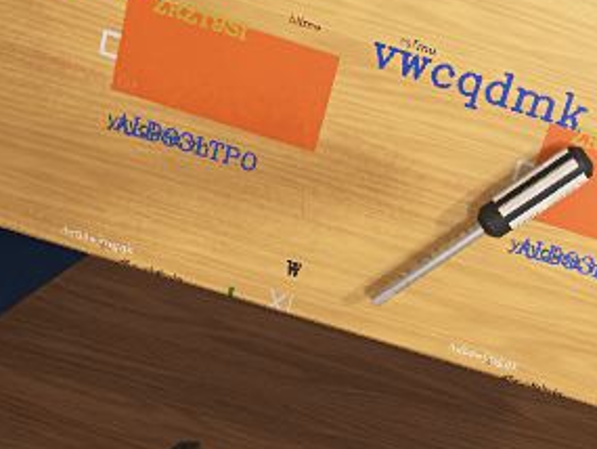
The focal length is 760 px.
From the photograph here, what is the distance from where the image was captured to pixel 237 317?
1033 millimetres

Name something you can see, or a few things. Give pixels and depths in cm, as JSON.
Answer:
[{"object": "screwdriver", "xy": [505, 210], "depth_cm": 28.8}]

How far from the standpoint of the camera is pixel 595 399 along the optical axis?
0.319 m

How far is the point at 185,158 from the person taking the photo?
12.83 inches

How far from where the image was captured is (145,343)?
1.071 meters
